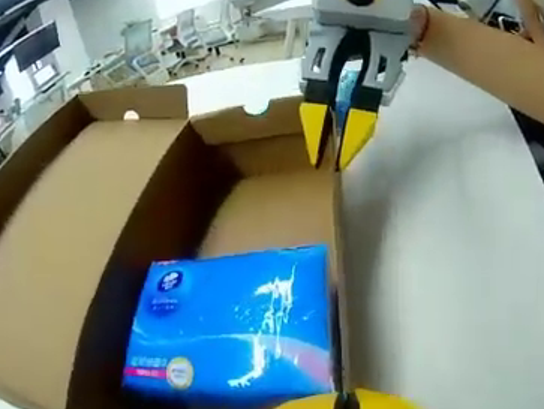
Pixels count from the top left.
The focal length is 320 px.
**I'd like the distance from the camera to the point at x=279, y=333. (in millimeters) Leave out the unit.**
157

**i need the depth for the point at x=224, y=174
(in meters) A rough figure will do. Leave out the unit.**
0.36

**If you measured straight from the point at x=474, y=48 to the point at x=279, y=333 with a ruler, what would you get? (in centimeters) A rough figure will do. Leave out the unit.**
33

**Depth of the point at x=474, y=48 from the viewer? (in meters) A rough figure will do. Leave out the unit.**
0.26

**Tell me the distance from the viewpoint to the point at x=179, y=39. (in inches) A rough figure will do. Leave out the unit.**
141

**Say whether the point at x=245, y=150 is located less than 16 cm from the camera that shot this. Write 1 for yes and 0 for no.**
0

